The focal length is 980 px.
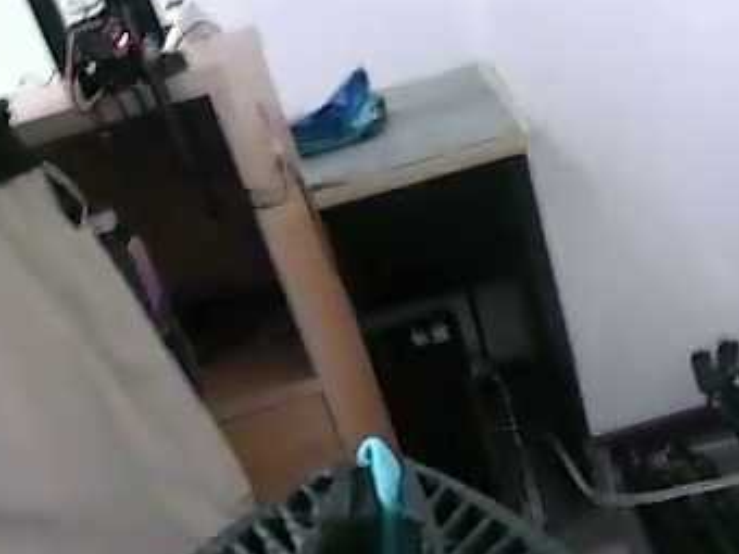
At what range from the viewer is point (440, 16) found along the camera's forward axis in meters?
1.147

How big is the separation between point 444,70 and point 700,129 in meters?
0.356

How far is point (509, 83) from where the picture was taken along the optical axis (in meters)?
1.133

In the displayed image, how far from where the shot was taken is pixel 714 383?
42.88 inches

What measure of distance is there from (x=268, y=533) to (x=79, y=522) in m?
0.561

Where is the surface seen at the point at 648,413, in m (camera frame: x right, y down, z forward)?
(0.343, 0.168, 1.185)

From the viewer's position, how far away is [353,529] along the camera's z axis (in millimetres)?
122

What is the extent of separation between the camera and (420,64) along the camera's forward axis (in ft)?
3.853

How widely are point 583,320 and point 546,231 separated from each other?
11.7 cm

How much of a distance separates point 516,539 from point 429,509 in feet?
0.044

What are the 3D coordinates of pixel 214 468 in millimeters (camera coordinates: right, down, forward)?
(-111, 138, 715)

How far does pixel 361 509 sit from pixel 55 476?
0.538m

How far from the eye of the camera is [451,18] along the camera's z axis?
115.1 cm

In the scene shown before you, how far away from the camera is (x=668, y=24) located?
0.878m

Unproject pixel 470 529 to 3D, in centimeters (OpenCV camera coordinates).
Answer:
(1.2, 3.0, 11.5)

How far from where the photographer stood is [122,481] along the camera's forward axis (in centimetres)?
65.1

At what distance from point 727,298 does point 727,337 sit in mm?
65

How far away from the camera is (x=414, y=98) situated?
1.184 m
